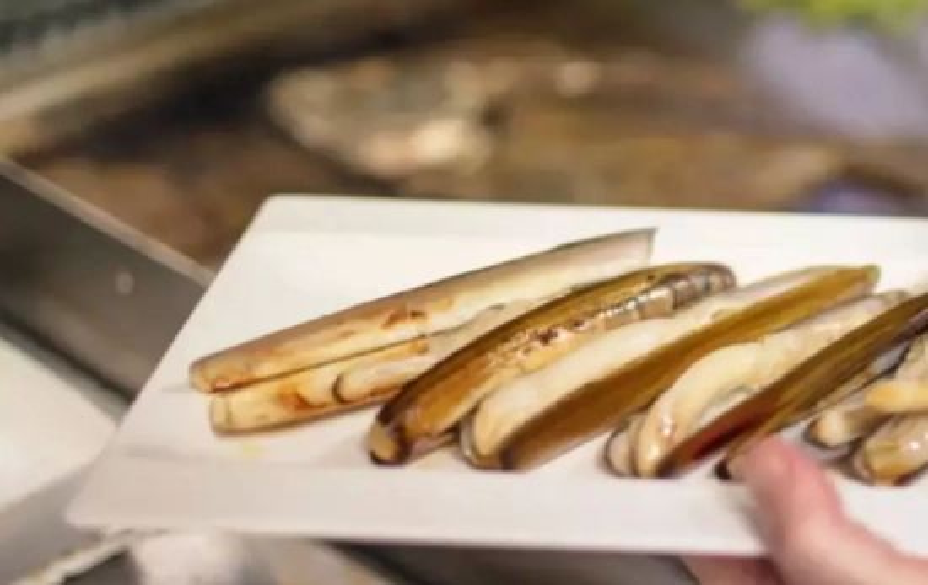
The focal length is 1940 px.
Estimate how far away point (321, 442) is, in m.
0.478
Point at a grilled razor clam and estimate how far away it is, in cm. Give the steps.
Pixel: (422, 311)
Endpoints: (193, 378), (652, 240)
Apparent size = √((652 − 193)² + (378 − 240)²) = 479 px
Physical size ≈ 12.5 cm
Depth = focal length × physical size / apparent size = 1940 × 12.5 / 479 = 50.6 cm
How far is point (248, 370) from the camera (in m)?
0.492
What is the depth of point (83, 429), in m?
0.573
